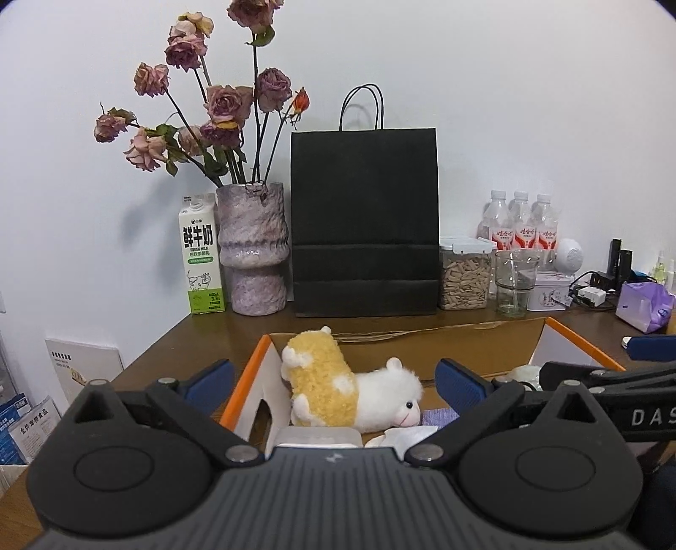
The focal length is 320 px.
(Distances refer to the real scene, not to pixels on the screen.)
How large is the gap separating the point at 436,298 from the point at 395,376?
11.95 inches

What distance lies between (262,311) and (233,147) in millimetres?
296

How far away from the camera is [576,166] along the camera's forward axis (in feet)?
1.84

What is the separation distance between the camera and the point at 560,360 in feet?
0.91

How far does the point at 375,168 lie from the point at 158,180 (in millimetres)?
501

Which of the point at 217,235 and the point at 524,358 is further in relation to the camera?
the point at 217,235

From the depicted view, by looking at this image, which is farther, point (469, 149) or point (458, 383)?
point (469, 149)

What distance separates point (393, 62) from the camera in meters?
0.54

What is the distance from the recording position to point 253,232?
1.718 ft

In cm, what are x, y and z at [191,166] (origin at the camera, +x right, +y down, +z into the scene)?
(-32.0, -25.9, 61.7)

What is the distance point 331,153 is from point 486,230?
0.35 metres

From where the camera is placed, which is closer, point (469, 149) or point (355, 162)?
point (355, 162)

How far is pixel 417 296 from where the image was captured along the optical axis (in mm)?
541

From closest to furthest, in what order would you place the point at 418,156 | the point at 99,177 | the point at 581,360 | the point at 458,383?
the point at 458,383, the point at 581,360, the point at 418,156, the point at 99,177

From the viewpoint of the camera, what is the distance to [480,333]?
32.1 centimetres

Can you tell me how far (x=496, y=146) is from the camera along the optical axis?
1.870 feet

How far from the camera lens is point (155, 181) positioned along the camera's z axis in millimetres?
628

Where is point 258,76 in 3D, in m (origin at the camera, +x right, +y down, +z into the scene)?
(-0.118, -0.317, 0.400)

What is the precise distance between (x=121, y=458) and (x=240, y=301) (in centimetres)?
54.4

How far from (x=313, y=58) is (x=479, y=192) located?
454 mm

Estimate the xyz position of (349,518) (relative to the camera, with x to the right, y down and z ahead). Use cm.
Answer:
(0.2, 3.9, 4.2)

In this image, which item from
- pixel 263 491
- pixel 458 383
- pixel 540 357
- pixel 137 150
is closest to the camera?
pixel 263 491

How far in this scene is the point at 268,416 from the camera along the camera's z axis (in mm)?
242
